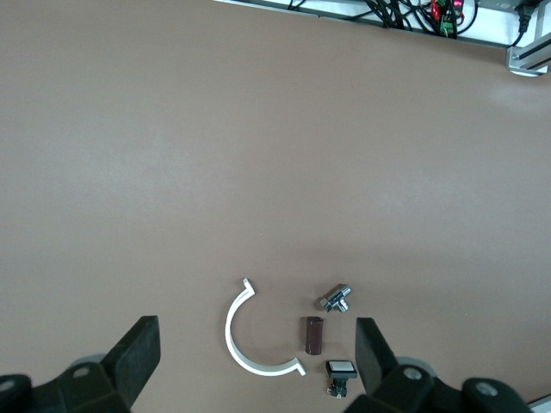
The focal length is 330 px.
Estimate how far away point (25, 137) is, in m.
0.560
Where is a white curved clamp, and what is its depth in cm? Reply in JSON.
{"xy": [263, 370], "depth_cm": 58.6}
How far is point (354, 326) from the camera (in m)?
0.621
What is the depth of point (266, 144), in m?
0.600
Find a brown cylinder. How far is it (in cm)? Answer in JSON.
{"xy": [314, 323], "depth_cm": 58.8}
